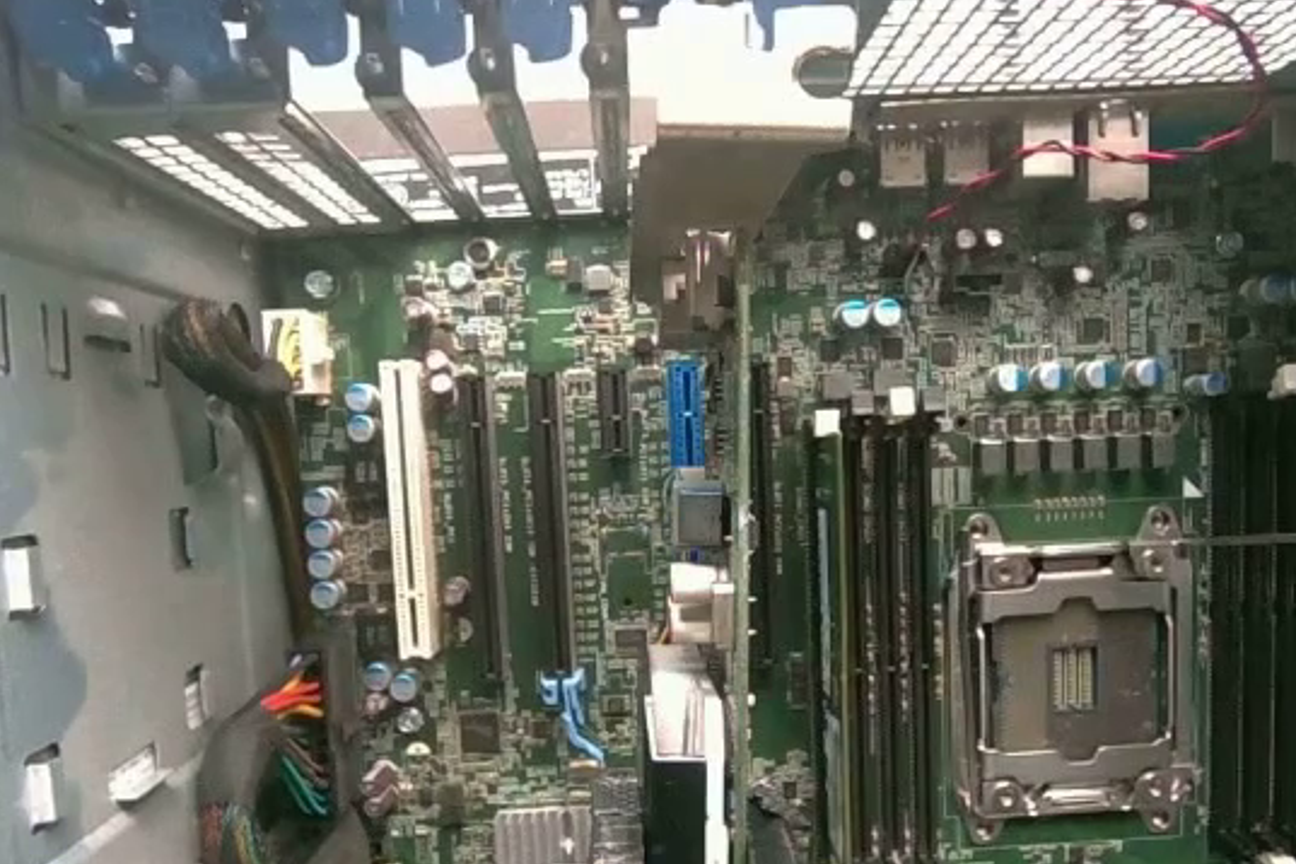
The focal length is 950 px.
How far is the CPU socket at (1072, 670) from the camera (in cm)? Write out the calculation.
Actual size ≈ 8.3 cm
Edges: (1067, 545), (1078, 812)
Size in pixels = √((1078 - 1067)² + (812 - 545)²) = 267 px
Depth = focal length × actual size / size in pixels = 950 × 8.3 / 267 = 29.5 cm
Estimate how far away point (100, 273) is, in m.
0.196
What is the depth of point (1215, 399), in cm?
28.4
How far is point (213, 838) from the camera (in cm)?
22.1
